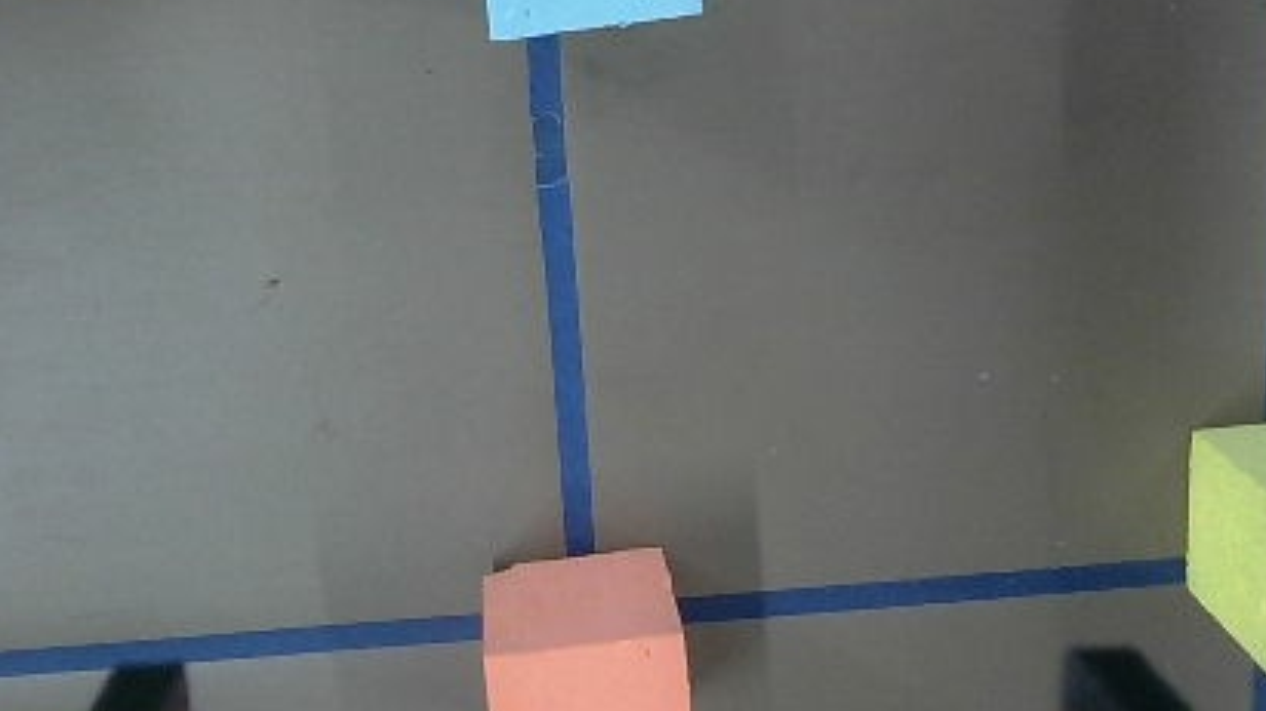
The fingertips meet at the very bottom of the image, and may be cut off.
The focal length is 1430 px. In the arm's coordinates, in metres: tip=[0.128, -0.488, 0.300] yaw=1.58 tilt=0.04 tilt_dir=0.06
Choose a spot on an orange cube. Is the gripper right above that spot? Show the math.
Orange cube: pixel (583, 632)
Where the gripper would land: (548, 206)
Gap right in the picture ≈ 0.008 m
Gap up in the picture ≈ -0.125 m
Picture right, in the arm's axes = (cos(yaw), sin(yaw)) = (cos(1.58), sin(1.58)) = (-0.009, 1.000)
Picture up, in the arm's axes = (-sin(yaw), cos(yaw)) = (-1.000, -0.009)
Move = gap right × picture right + gap up × picture up = 0.008 × (-0.009, 1.000) + (-0.125) × (-1.000, -0.009) = (0.125, 0.009) m
Goal = tip + move = (0.128, -0.488) + (0.125, 0.009) = (0.253, -0.479) m
Length of the move = √(0.125² + 0.009²) = 0.125 m
Lined up (within 0.02 m)? 0.125 ≥ 0.02, so no
